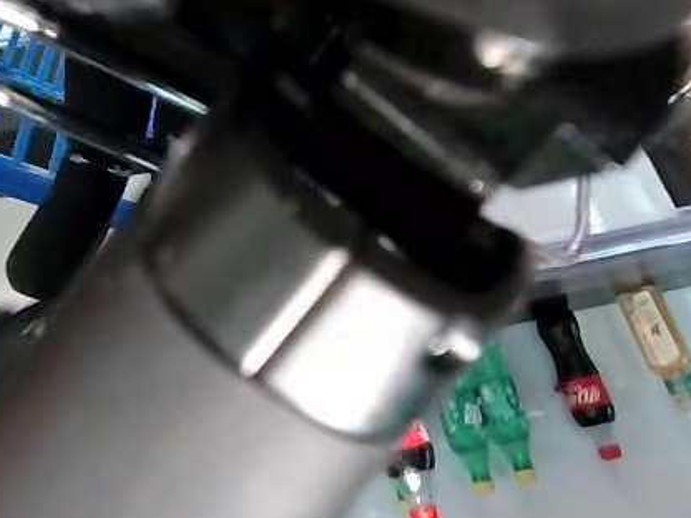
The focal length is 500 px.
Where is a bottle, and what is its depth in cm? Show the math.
Location: (582, 384)
Edge pixels: (559, 387), (597, 371)
Size in pixels = sqrt((597 - 559)^2 + (387 - 371)^2) = 41 px
True size ≈ 6.0 cm
Distance = focal length * true size / size in pixels = 500 * 6.0 / 41 = 73.2 cm
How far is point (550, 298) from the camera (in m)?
0.70
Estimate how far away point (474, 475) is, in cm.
70.3
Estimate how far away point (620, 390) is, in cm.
77.9
